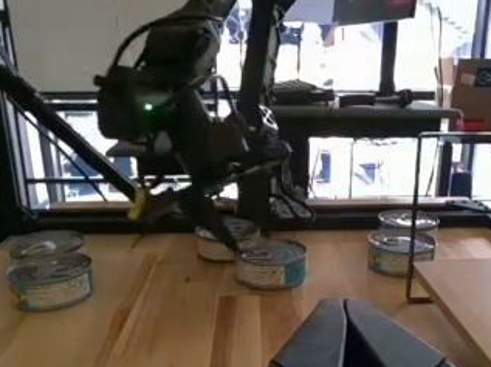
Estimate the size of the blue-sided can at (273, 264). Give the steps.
Real span ≈ 7.9 cm
Edges: (237, 264), (305, 264)
Span in pixels = 305 − 237 = 68 px
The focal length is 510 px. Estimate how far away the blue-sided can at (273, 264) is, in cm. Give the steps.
Depth = focal length × real span / span in pixels = 510 × 7.9 / 68 = 59.2 cm
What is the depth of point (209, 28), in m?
0.565
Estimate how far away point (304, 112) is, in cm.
88.4
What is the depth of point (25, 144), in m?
0.760
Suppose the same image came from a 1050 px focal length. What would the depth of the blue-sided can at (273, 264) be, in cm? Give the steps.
Depth = focal length × real span / span in pixels = 1050 × 7.9 / 68 = 122.0 cm
